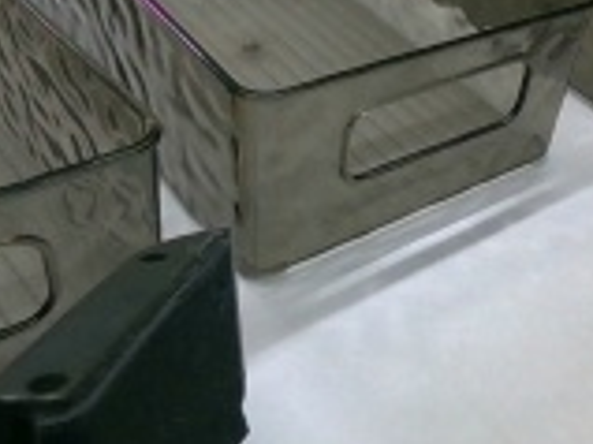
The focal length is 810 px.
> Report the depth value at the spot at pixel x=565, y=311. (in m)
0.276 m
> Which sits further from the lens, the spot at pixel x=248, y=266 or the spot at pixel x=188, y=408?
The spot at pixel x=248, y=266
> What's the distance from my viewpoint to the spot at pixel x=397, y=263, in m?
0.292 m
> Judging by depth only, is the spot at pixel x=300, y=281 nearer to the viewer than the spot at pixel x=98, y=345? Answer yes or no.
No
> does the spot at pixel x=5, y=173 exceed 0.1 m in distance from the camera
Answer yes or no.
Yes
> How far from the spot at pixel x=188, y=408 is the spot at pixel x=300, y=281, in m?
0.202 m
